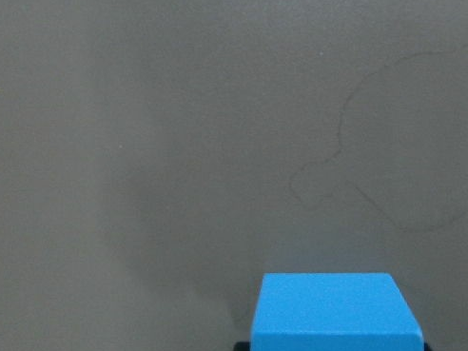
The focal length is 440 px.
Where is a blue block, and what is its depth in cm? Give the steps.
Location: (308, 314)
Opposite edges: (255, 313), (411, 313)
Size in the image = 411 - 255 = 156 px
Physical size ≈ 5.1 cm
Distance = focal length · physical size / size in the image = 440 · 5.1 / 156 = 14.4 cm
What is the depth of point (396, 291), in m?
0.164
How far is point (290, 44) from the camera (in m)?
0.186
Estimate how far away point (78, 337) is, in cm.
19.2
